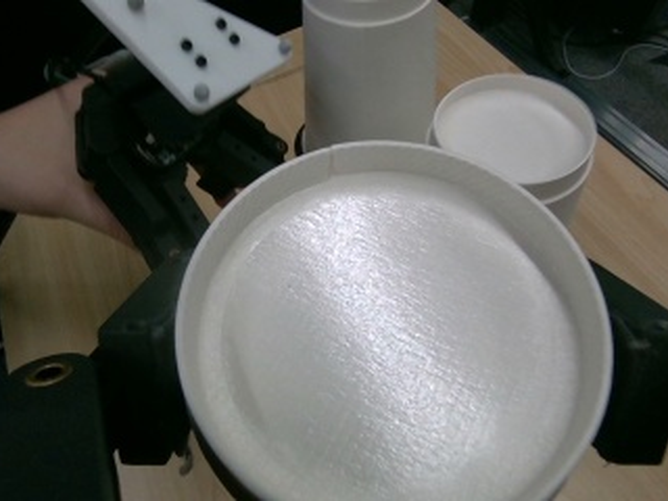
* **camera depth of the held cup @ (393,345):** 7.6 centimeters.
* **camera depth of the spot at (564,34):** 144.9 centimeters.
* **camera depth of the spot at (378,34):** 20.5 centimeters.
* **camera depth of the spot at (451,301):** 7.9 centimeters.
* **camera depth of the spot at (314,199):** 9.0 centimeters.
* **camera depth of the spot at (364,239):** 8.6 centimeters.
